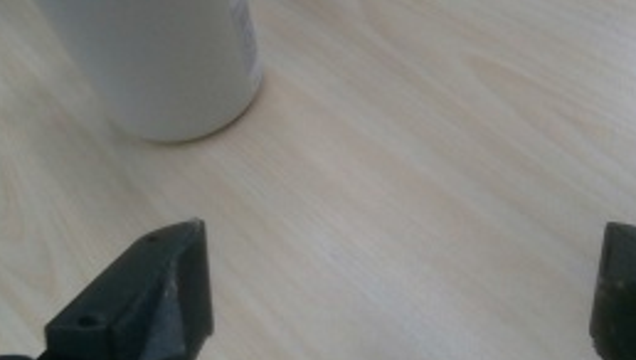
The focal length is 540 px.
estimated 3D distance, the cup at pixel column 144, row 30 to the spot at column 484, row 134 (mm) ... 133
distance from camera to the spot at column 484, row 134 (mm) ... 215
distance camera to the cup at pixel column 144, row 30 (mm) ... 188
measured depth of the spot at column 583, row 267 (mm) ... 175
the spot at column 35, row 228 range from camera (mm) ... 214
